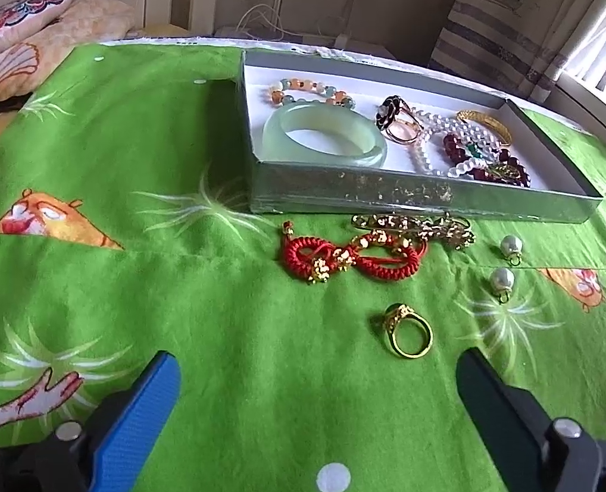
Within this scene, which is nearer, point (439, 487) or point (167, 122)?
point (439, 487)

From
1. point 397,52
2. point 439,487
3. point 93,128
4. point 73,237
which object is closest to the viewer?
point 439,487

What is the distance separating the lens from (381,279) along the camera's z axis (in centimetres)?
17.3

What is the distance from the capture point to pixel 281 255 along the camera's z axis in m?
0.173

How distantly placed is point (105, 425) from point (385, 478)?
0.096 metres

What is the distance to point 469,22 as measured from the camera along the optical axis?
709 millimetres

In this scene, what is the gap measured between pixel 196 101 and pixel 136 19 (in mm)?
855

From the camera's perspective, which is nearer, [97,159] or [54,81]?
[97,159]

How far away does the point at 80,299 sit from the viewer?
0.132m

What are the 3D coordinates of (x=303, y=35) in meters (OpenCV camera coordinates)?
(-0.005, -0.583, 0.901)

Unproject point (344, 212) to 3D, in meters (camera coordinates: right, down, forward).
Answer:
(0.022, -0.018, 0.198)

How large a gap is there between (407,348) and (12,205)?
0.685 ft

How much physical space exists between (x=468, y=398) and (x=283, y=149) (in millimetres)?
159

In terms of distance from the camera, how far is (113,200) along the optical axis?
0.177 metres

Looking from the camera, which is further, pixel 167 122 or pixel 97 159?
pixel 167 122

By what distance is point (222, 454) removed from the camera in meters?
0.108

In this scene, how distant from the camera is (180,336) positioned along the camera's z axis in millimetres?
134

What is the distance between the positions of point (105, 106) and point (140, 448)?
0.834ft

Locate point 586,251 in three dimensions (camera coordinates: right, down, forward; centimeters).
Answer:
(22.8, 0.3, 23.1)

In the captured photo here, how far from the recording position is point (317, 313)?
0.507 ft

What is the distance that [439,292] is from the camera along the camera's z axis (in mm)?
174

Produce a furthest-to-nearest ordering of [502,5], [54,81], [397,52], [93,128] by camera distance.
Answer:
[397,52] → [502,5] → [54,81] → [93,128]

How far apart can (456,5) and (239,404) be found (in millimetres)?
1005
